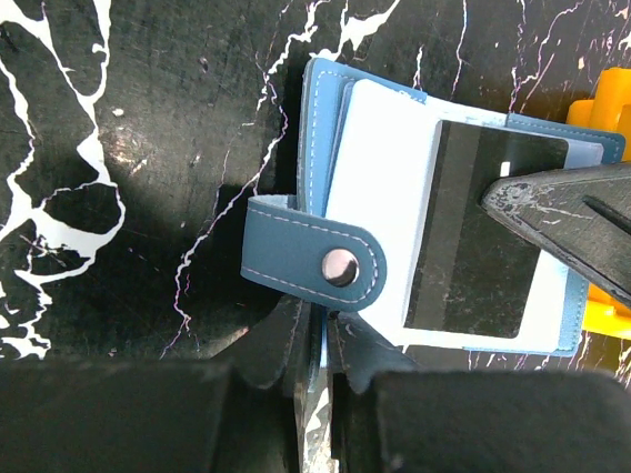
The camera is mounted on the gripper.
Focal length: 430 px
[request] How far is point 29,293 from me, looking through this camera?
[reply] Looking through the camera, point 29,293 is about 10.6 centimetres away.
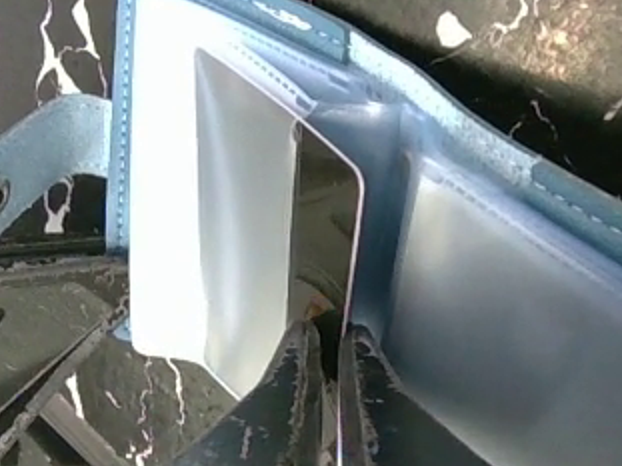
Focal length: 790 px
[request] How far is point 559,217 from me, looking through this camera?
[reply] Looking through the camera, point 559,217 is about 11.2 centimetres away.
